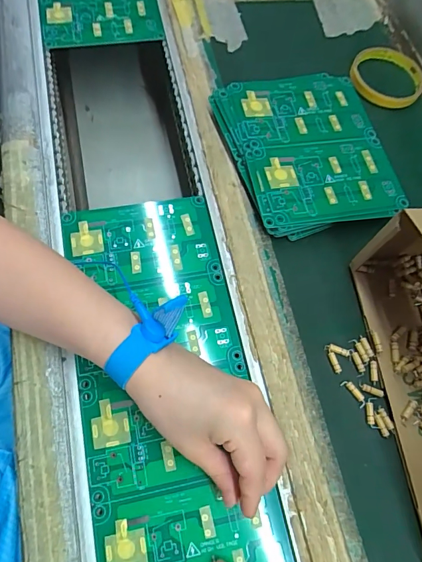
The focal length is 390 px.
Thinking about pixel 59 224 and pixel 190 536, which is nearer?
pixel 190 536

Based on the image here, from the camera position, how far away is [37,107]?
1.353ft

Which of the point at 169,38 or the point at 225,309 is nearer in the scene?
the point at 225,309

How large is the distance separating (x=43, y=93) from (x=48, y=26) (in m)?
0.107

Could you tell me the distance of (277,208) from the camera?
14.03 inches

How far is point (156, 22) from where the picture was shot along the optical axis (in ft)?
1.624

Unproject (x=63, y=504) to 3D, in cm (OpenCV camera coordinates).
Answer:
(-10.4, 15.8, 26.3)

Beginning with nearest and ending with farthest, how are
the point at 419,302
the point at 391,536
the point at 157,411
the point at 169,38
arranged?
the point at 157,411
the point at 391,536
the point at 419,302
the point at 169,38

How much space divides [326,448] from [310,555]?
74 mm

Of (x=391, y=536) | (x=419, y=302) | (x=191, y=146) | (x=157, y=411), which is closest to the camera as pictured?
(x=157, y=411)

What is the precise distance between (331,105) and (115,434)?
38.1 cm

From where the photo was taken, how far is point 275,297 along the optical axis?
0.343 meters

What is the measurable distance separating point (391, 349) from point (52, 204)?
12.92 inches

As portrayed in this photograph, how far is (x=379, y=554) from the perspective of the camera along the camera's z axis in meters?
0.266

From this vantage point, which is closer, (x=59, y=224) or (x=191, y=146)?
(x=59, y=224)

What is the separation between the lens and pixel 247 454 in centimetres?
22.8

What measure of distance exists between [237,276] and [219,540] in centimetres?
20.8

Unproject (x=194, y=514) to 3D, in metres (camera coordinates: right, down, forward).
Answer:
(-0.013, 0.174, 0.277)

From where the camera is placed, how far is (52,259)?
29.1 cm

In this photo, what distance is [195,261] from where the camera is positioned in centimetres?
36.4

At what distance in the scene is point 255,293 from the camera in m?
0.342

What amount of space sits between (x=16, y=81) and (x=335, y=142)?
33.8 centimetres

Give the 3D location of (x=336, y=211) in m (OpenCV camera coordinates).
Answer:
(0.114, -0.063, 0.366)
